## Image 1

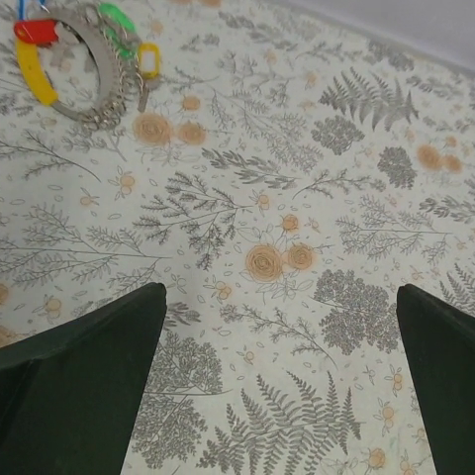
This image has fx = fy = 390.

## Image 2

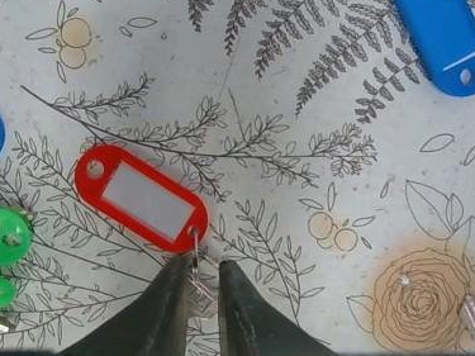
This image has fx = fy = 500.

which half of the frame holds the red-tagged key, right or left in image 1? Left.
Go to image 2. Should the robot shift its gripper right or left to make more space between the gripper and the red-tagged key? Right.
